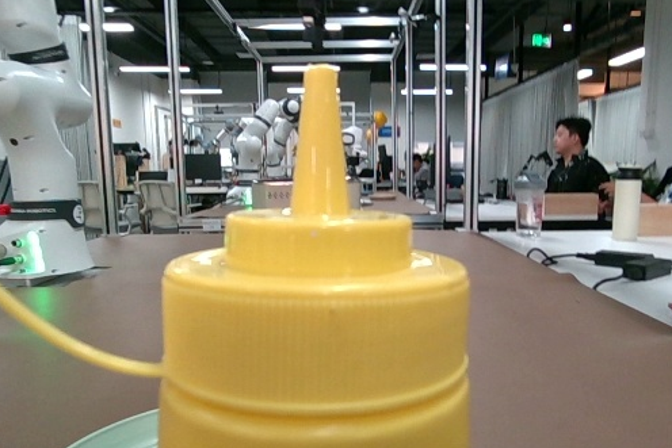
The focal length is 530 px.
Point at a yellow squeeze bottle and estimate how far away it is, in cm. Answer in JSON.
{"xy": [313, 417], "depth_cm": 8.1}
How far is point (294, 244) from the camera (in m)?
0.09
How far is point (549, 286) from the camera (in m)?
0.90
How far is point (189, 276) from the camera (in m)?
0.09
